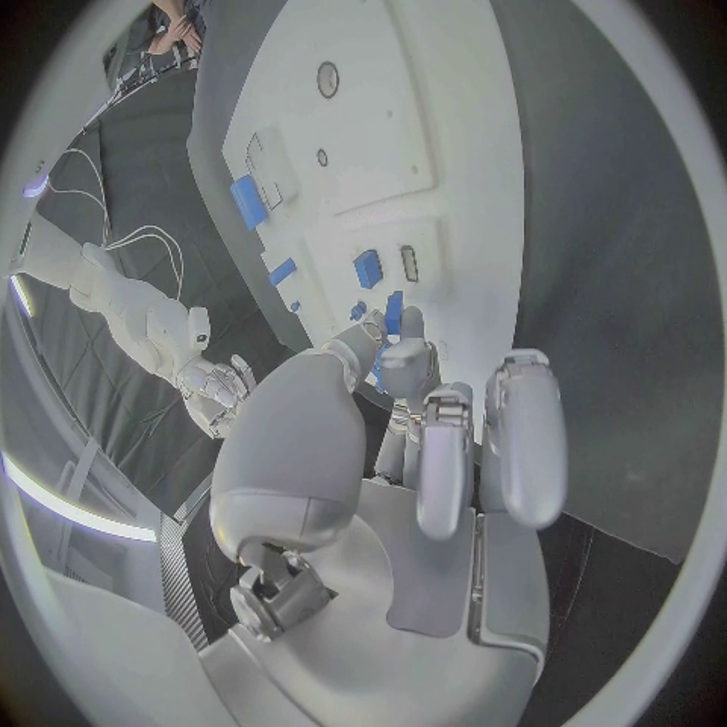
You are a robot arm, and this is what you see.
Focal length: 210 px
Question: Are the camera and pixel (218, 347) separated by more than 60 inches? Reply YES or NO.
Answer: NO

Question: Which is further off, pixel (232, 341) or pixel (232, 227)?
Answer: pixel (232, 341)

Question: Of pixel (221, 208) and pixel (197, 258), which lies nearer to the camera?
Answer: pixel (221, 208)

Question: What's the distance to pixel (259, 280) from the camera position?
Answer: approximately 19.5 inches

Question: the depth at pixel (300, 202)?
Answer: approximately 7.6 inches

